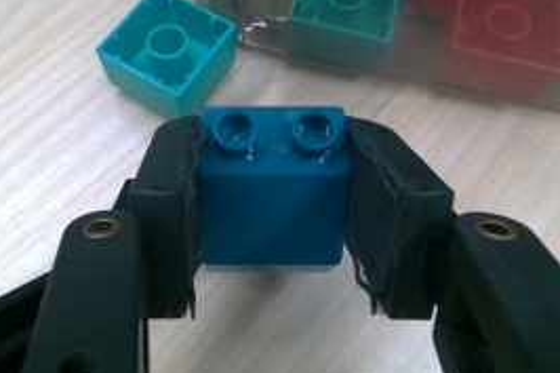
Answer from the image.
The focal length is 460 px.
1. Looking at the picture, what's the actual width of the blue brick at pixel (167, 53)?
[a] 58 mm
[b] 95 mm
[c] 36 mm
[c]
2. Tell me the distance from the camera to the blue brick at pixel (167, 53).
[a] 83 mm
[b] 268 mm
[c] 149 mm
[c]
